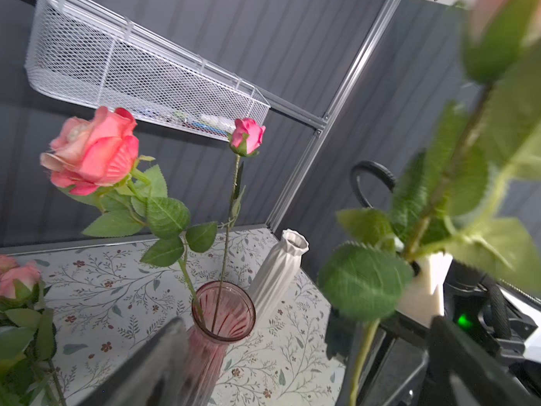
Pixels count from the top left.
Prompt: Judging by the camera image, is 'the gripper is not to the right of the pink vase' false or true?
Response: false

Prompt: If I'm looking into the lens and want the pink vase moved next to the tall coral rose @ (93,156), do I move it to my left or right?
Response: right

